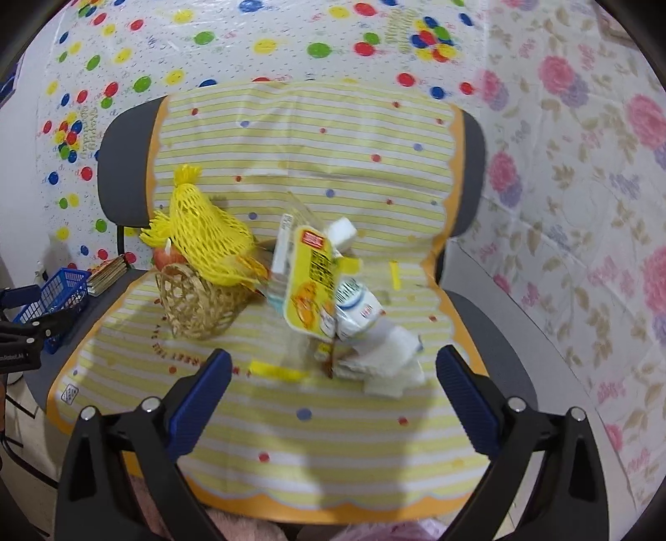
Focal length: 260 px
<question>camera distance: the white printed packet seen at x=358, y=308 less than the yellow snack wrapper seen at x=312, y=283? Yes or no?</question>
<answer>no</answer>
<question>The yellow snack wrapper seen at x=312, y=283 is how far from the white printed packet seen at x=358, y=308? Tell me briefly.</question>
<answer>Straight line: 9.2 cm.</answer>
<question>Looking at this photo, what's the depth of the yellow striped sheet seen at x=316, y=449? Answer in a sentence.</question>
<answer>I'd estimate 19.8 cm.</answer>
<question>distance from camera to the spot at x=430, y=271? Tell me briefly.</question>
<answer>About 49.1 cm.</answer>
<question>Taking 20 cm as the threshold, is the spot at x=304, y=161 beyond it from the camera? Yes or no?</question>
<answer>yes</answer>
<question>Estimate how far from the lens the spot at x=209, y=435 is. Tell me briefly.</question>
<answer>About 19.3 cm from the camera.</answer>
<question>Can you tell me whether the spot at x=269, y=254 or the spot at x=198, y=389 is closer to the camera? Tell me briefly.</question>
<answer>Looks like the spot at x=198, y=389.</answer>
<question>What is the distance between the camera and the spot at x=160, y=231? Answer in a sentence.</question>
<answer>It's 24.4 cm away.</answer>
